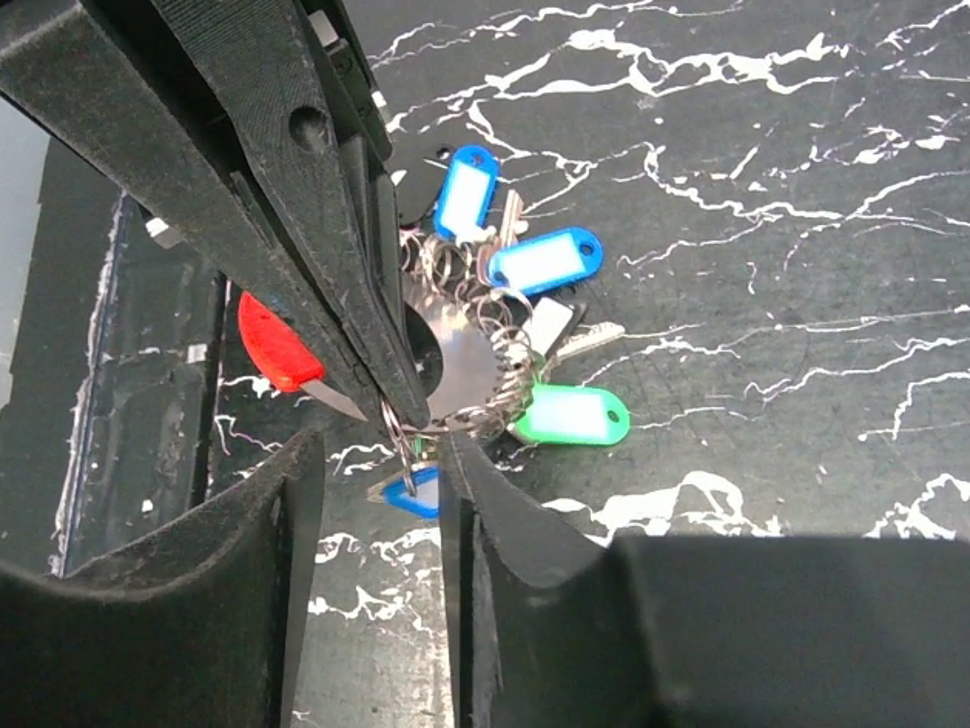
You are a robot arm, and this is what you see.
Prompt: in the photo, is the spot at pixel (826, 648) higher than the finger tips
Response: no

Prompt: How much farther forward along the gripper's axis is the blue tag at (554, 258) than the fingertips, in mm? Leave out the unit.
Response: 119

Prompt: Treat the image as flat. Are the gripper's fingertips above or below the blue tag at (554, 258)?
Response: below

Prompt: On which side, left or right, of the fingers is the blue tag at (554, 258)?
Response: right

